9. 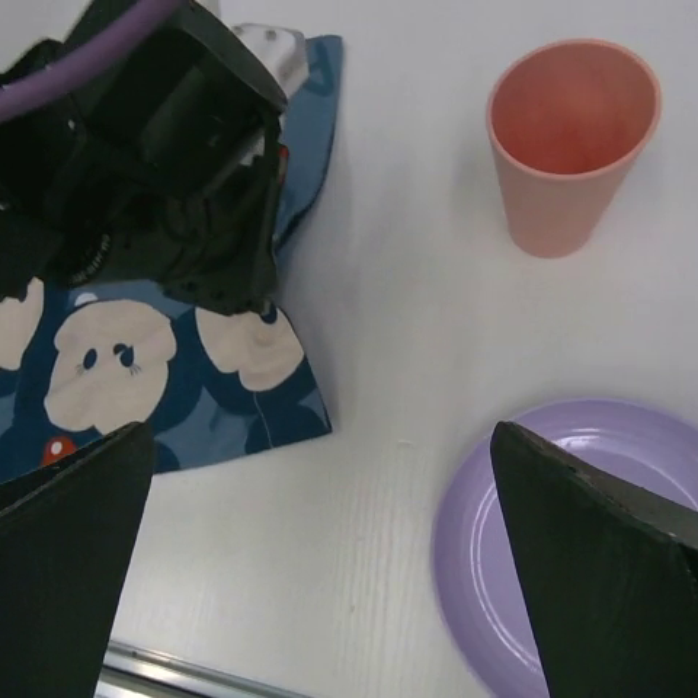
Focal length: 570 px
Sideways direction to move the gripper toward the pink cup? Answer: Right
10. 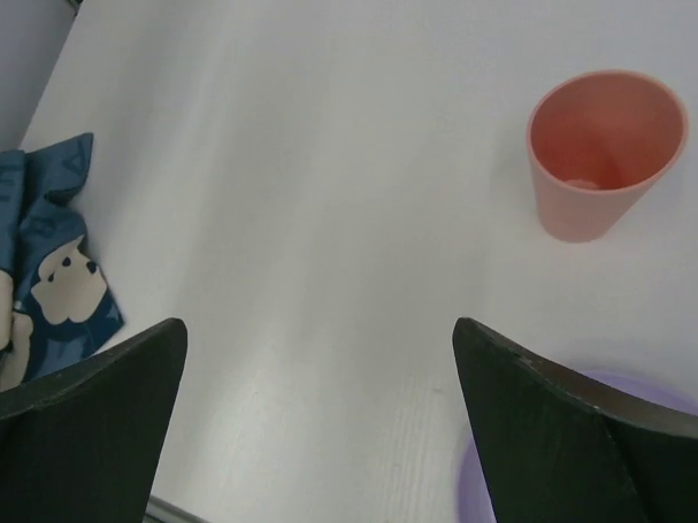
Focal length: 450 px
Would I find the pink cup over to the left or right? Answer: Right
